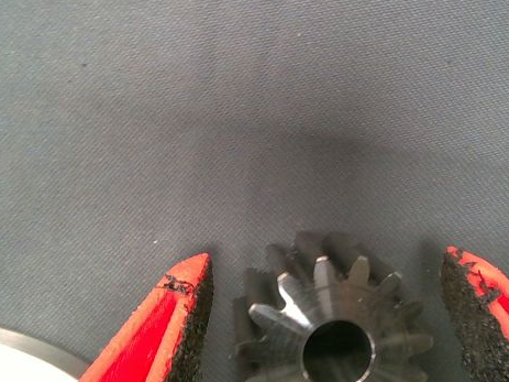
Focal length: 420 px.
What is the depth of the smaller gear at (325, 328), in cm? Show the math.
Actual size ~ 4.0 cm
Endpoints: (235, 328), (413, 328)
Size in the image = 413 - 235 = 178 px
Depth = focal length * actual size / size in the image = 420 * 4.0 / 178 = 9.4 cm
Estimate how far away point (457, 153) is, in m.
0.12
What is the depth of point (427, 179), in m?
0.12
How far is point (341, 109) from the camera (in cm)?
11.8
